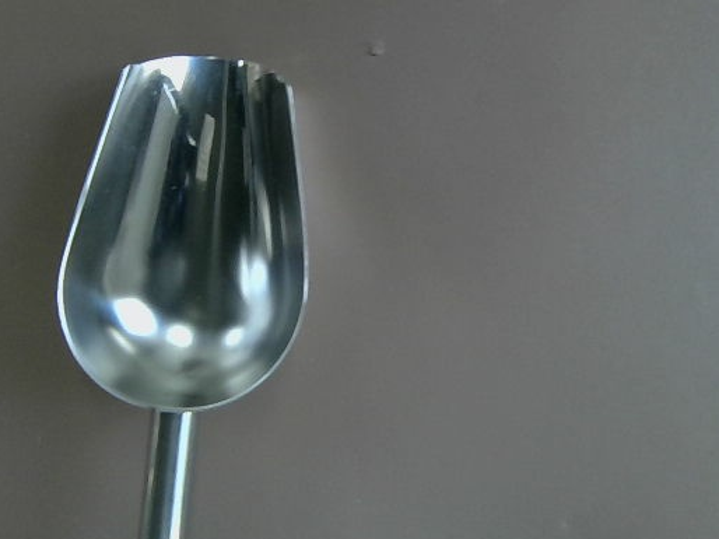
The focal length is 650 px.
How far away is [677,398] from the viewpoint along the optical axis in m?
0.298

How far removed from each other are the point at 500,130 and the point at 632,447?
0.518 ft

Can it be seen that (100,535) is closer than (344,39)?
No

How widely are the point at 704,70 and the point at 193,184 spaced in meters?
0.226

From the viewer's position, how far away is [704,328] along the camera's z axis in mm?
294

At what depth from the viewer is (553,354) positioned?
297 millimetres

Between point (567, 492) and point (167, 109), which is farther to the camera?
point (567, 492)

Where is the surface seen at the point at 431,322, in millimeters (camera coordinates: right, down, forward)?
(33, 24, 296)

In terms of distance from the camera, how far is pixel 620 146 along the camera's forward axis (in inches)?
11.21

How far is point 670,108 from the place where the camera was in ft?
0.926

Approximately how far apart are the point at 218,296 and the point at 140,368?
4.5 cm

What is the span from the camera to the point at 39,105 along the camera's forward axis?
286 mm

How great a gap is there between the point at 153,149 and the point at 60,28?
0.233 ft

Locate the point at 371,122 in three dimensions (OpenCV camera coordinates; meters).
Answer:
(0.005, -0.065, 0.285)

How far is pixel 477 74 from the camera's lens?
0.925ft

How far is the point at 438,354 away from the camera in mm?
298

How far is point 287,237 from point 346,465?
0.112 meters

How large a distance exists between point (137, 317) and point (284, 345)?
0.063m

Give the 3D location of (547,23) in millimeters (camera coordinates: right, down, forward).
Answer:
(82, -107, 279)

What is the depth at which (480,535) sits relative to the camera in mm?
308
